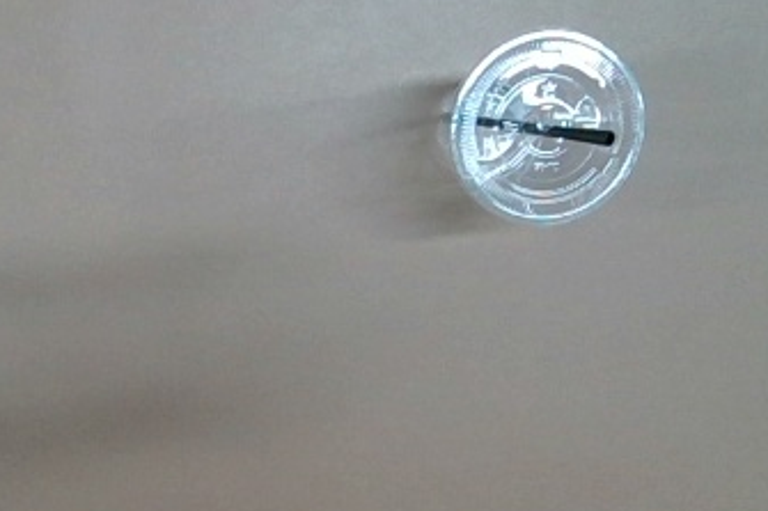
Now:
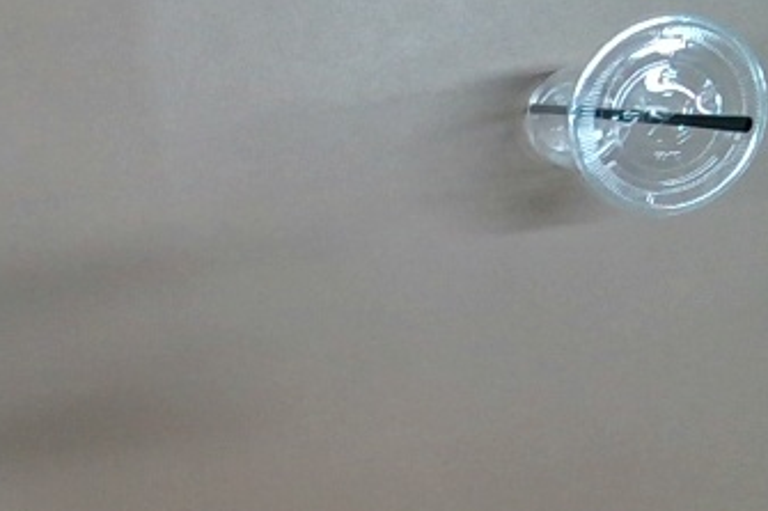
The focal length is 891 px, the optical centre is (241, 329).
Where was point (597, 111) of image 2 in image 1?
[478, 120]
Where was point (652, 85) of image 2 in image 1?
[531, 98]
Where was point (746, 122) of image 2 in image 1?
[610, 137]
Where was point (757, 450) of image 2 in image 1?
[663, 460]
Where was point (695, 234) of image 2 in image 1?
[604, 246]
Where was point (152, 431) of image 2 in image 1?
[70, 421]
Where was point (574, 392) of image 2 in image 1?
[483, 397]
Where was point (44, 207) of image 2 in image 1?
out of view
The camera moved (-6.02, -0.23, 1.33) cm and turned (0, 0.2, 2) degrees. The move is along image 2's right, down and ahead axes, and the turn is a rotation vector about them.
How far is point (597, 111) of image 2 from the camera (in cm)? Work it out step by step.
Match in image 1: (478, 120)
Lens distortion: small
With the camera's turn undone = (478, 120) rotated by (0, -0.2, -2) degrees = (467, 112)
Disparity in x = 467 - 597 = -130 px
Pixels from centre = 467 - 241 = 226 px
Depth = (focal length · move right - pixels from centre · move ahead) / disparity = (891 · (-6.02) - 226 · 1.33) / (-130) = (-5363.82 - 300.58) / (-130) = -5664.4 / (-130) = 43.6 cm
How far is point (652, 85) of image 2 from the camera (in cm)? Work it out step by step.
Match in image 1: (531, 98)
Lens distortion: small
With the camera's turn undone = (531, 98) rotated by (0, -0.2, -2) degrees = (519, 88)
Disparity in x = 519 - 652 = -133 px
Pixels from centre = 519 - 241 = 278 px
Depth = (focal length · move right - pixels from centre · move ahead) / disparity = (891 · (-6.02) - 278 · 1.33) / (-133) = (-5363.82 - 369.74) / (-133) = -5733.56 / (-133) = 43.1 cm
